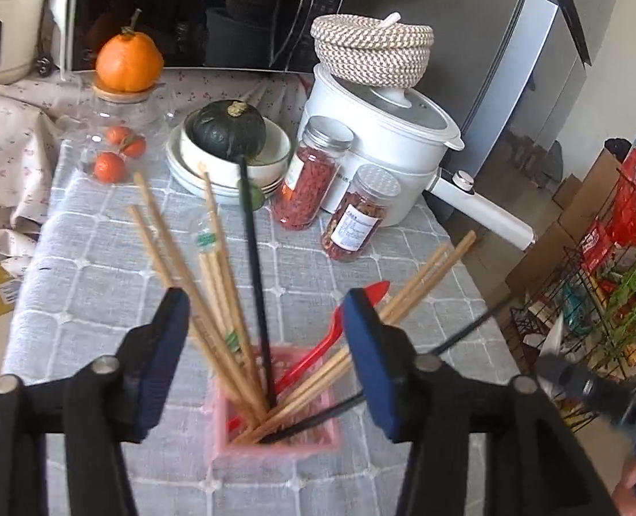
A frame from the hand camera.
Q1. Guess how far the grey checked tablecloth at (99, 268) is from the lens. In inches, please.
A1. 12.4

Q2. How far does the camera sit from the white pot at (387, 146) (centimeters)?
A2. 41.4

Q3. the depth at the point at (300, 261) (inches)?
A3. 17.2

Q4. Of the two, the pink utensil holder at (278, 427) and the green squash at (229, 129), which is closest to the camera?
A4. pink utensil holder

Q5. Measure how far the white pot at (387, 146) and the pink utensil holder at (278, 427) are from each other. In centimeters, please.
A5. 33.6

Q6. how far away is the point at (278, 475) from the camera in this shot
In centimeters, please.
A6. 25.6

